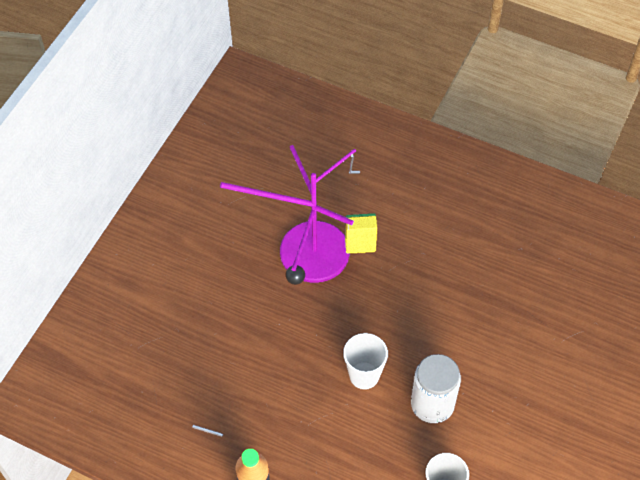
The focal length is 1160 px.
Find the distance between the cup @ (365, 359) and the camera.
2.36 metres
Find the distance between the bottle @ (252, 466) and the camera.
2.09 metres
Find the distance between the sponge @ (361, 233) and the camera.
2.36 metres
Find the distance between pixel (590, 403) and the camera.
2.33 metres
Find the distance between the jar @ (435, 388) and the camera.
2.19 metres
